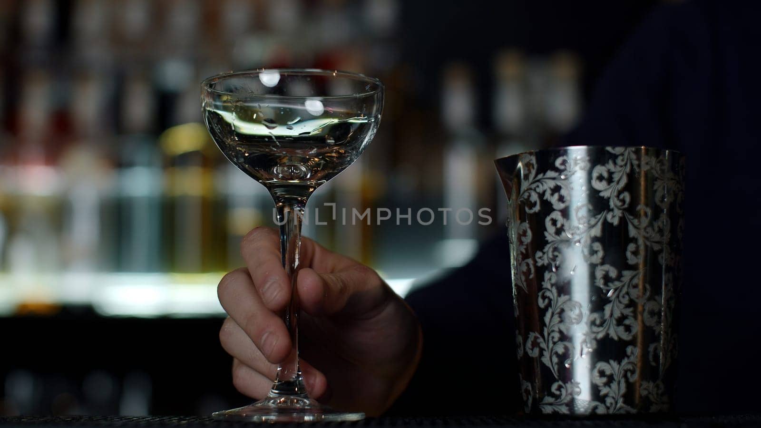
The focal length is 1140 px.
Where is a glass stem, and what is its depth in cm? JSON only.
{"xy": [291, 314], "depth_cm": 61.4}
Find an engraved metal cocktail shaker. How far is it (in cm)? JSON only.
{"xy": [595, 277], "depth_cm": 56.1}
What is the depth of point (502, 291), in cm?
89.0
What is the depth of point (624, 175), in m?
0.563
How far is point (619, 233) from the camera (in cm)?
56.2
